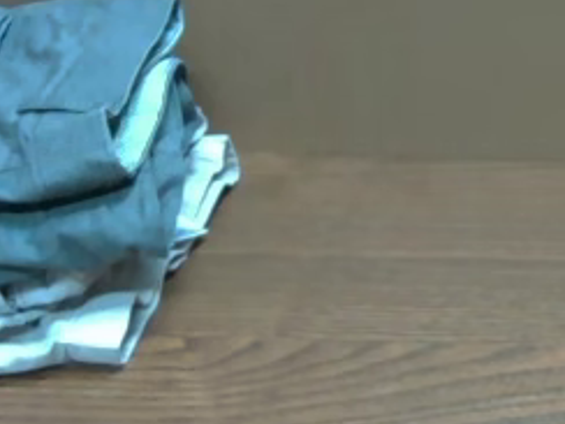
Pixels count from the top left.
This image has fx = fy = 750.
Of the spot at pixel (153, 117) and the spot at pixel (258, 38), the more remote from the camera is the spot at pixel (258, 38).
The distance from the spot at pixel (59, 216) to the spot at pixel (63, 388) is 82 millimeters.
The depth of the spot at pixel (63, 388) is 377 millimeters.
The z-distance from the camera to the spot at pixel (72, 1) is 514 millimeters.
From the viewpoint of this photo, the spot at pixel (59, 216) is 371 millimeters away.
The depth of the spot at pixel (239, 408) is 357 millimeters.
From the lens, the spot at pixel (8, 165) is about 375 millimeters away.
